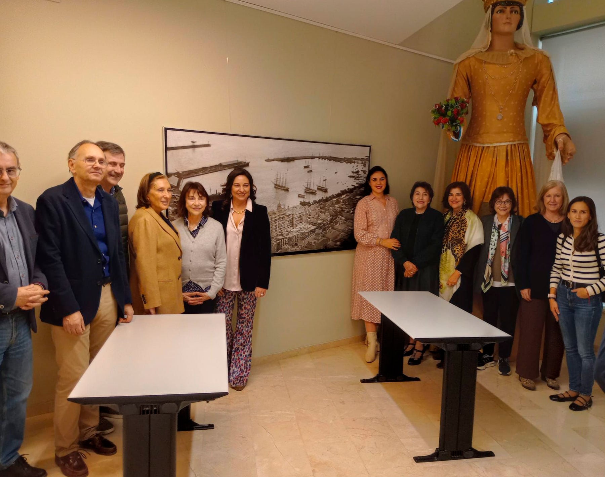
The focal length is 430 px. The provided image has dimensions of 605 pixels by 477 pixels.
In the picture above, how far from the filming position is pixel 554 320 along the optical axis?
3.15 metres

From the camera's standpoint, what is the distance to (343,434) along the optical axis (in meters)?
2.51

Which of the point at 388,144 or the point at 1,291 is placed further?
the point at 388,144

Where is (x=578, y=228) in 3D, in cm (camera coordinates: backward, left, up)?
(-279, -178, 6)

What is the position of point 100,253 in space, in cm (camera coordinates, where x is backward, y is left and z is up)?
(-208, 97, -7)

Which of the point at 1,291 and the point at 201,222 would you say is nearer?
the point at 1,291

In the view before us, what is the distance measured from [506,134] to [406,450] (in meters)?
2.56

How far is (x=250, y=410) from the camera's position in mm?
2754

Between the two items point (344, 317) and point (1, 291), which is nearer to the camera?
point (1, 291)

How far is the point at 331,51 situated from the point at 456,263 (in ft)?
6.48

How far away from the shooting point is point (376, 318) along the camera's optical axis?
11.9 feet

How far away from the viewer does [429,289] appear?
3480mm

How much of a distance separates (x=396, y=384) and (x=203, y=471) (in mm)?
1573

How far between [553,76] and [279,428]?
3382 mm

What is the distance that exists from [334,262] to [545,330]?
5.60 feet

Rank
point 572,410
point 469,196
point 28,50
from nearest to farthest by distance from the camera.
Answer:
point 28,50, point 572,410, point 469,196

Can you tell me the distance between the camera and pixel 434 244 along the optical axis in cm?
342

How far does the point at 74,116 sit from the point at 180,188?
0.74 m

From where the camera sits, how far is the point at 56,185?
95.0 inches

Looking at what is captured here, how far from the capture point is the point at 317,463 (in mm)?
2234

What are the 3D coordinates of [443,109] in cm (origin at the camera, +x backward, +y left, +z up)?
(-351, -114, 105)

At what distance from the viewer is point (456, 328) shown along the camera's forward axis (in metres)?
2.29

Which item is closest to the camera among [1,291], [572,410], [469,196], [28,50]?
[1,291]
